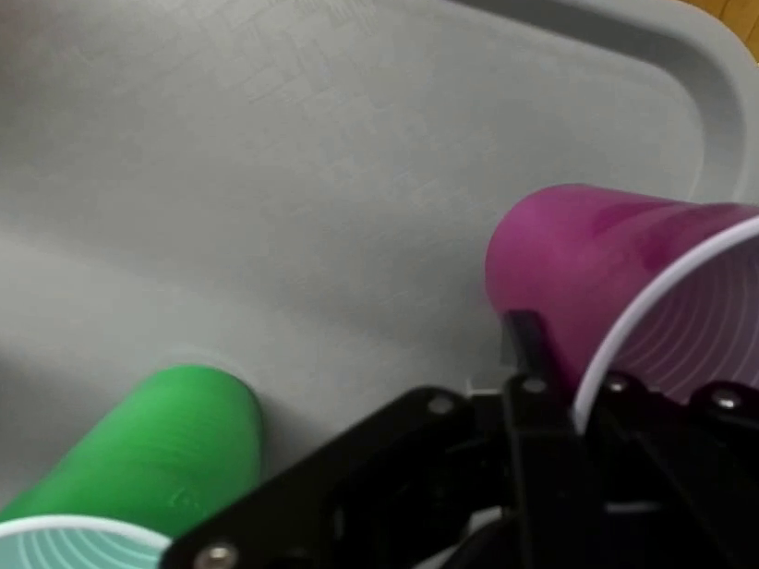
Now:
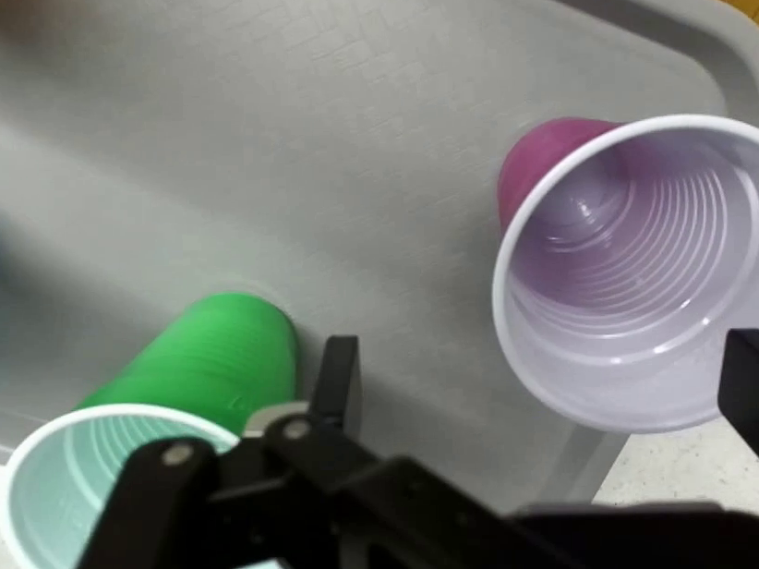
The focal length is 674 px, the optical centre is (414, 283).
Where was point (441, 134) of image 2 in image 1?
[398, 171]
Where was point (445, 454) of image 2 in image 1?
hidden
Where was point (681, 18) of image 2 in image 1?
[642, 23]
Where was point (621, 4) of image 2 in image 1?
[577, 14]
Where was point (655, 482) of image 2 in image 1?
hidden
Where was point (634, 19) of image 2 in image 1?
[592, 30]
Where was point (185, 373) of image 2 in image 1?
[120, 466]
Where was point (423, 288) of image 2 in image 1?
[395, 340]
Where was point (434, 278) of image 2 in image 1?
[406, 328]
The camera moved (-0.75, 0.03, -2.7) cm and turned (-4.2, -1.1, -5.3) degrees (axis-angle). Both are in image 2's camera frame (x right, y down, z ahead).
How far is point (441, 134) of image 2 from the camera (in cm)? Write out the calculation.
In image 1: (398, 171)
Lens distortion: small
Without the rotation = (398, 171) rotated by (4.2, 1.1, 5.3) degrees = (424, 119)
Parallax in x = 424 − 441 = -17 px
Pixels from centre = 424 − 414 = 10 px
Depth = (focal length × move right − pixels from centre × move ahead) ÷ parallax = (674 × (-0.75) − 10 × (-2.7)) ÷ (-17) = (-505.5 − (-27)) ÷ (-17) = -478.5 ÷ (-17) = 28.1 cm
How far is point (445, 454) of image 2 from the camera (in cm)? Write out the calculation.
In image 1: hidden, so can't triangulate
Depth ≈ 34.9 cm
